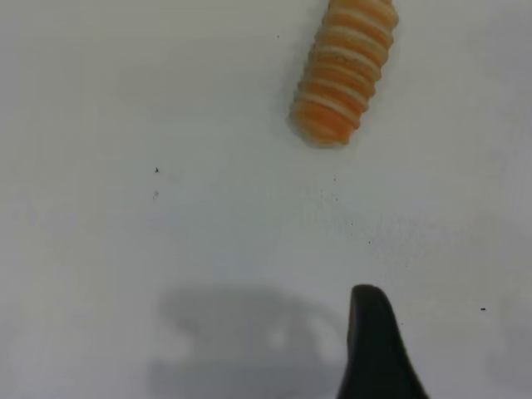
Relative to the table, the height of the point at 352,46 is 4 centimetres.
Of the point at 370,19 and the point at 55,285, the point at 55,285 is lower.
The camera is 43 centimetres above the table.
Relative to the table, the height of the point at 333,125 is 4 centimetres.
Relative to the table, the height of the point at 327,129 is 3 centimetres.
